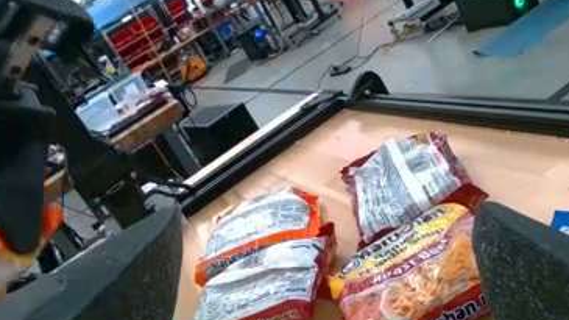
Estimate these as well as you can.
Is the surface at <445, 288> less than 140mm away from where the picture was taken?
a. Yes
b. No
b. No
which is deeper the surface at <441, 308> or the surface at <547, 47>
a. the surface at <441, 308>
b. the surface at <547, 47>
b. the surface at <547, 47>
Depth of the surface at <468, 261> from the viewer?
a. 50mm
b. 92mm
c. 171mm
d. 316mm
d. 316mm
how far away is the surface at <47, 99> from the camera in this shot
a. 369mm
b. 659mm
b. 659mm
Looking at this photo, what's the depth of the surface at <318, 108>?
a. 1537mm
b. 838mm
b. 838mm
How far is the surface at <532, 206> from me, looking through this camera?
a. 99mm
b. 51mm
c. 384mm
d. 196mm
c. 384mm
